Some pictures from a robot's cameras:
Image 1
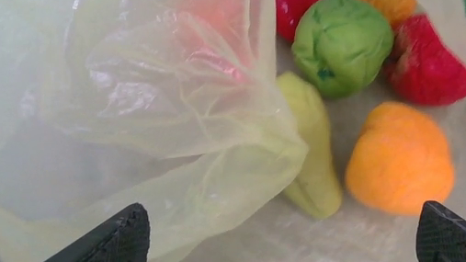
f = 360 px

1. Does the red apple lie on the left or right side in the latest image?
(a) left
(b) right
(b) right
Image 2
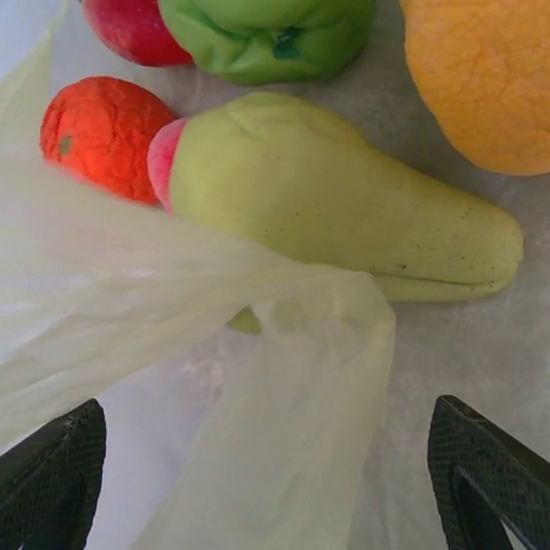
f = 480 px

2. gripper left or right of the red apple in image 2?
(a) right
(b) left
(a) right
